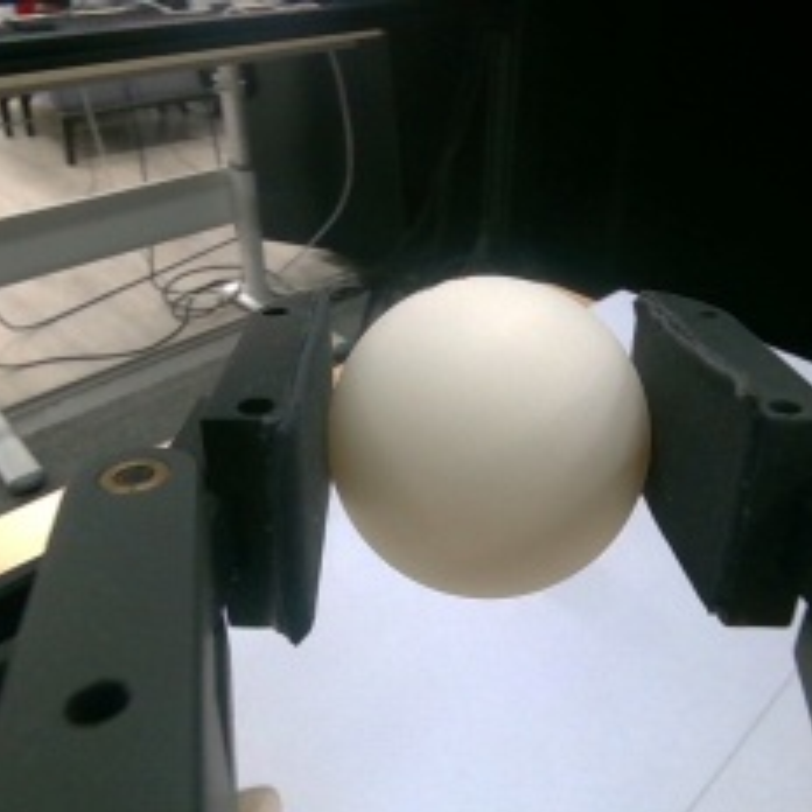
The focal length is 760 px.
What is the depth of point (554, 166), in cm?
158.8
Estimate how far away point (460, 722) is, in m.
0.334
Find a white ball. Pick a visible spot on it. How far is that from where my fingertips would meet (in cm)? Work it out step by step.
Where the fingertips would meet: pixel (466, 387), depth ≈ 10.8 cm
White ball: pixel (488, 400), depth ≈ 10.0 cm
Forward = object depth − fingertip depth = 10.0 − 10.8 = -0.8 cm
Right of the fingertips ≈ 0.3 cm
Down from the fingertips ≈ 0.2 cm
Straight-line distance = √(forward² + right² + down²) = √((-0.8)² + 0.3² + 0.2²) = 0.9 cm
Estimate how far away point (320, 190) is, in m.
2.086
